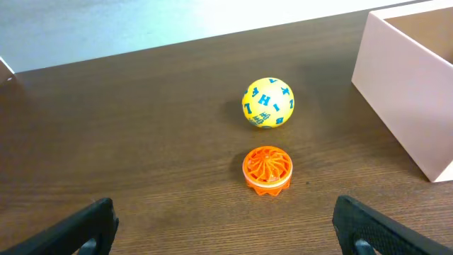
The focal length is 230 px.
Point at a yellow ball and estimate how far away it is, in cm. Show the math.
Location: (267, 99)
Opposite edges: (242, 103), (294, 103)
Size in the image = 294 - 242 = 52 px
True size: about 6.3 cm
Distance = focal length * true size / size in the image = 230 * 6.3 / 52 = 27.9 cm
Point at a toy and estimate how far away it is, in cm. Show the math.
Location: (267, 163)
Opposite edges: (243, 171), (291, 171)
Size in the image = 291 - 243 = 48 px
True size: about 5.0 cm
Distance = focal length * true size / size in the image = 230 * 5.0 / 48 = 24.0 cm
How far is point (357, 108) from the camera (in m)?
0.315
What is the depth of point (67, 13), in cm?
51.4
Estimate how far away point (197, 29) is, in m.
0.557
